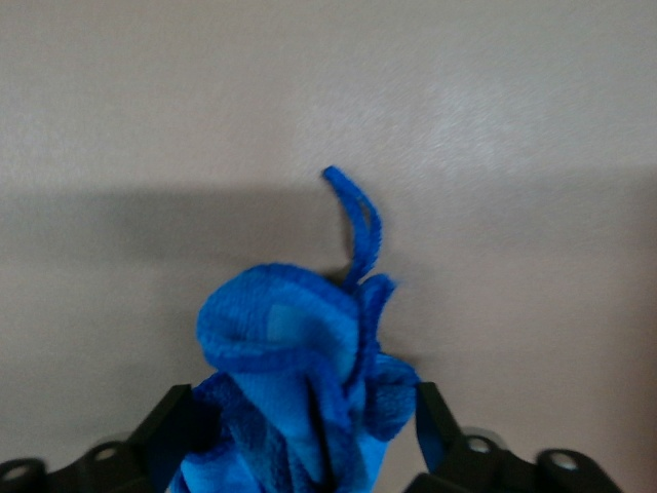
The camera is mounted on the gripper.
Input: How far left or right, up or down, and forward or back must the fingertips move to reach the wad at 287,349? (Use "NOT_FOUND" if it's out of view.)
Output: left: 0.3 centimetres, then up: 3.3 centimetres, then back: 3.8 centimetres
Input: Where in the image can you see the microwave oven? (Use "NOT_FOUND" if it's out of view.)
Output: NOT_FOUND
